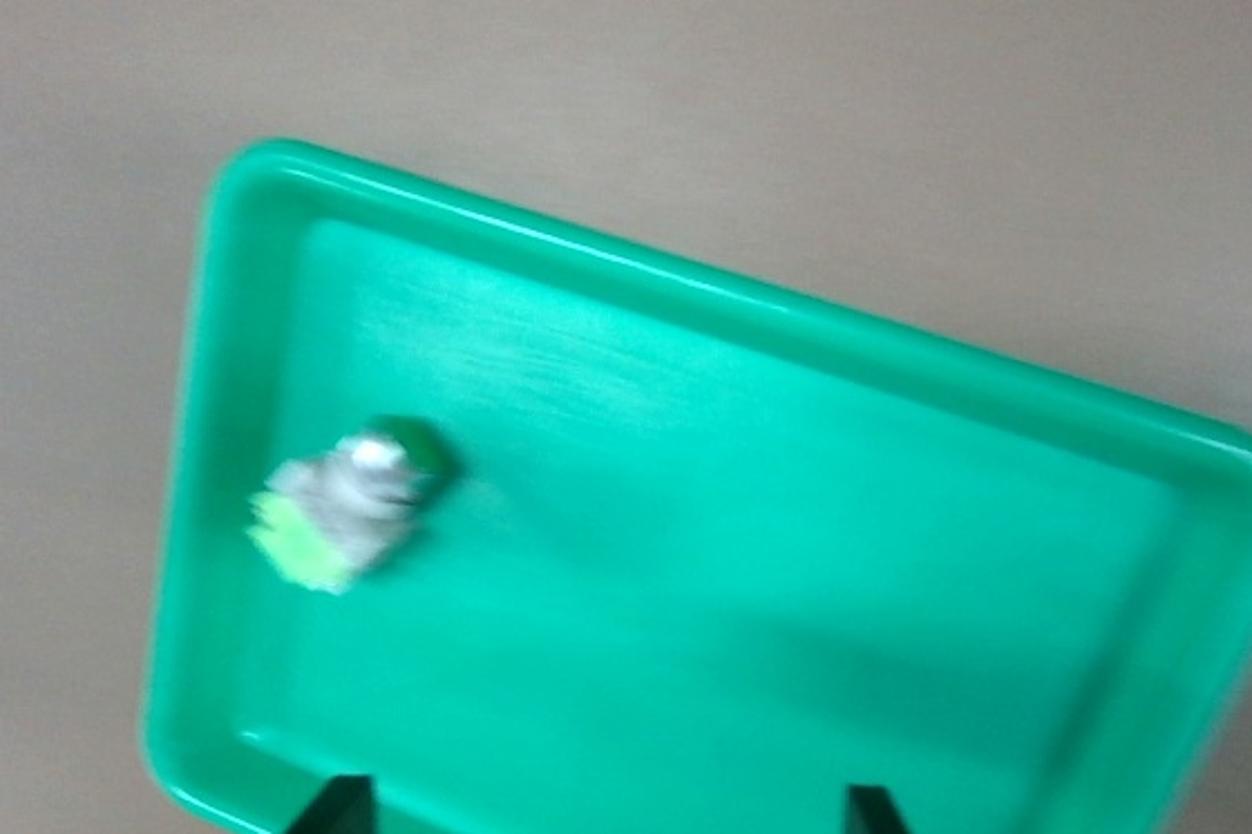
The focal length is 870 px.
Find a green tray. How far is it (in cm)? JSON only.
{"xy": [683, 638], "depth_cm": 29.8}
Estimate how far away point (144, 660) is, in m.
0.351
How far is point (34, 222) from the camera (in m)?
0.312
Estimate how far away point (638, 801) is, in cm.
31.7
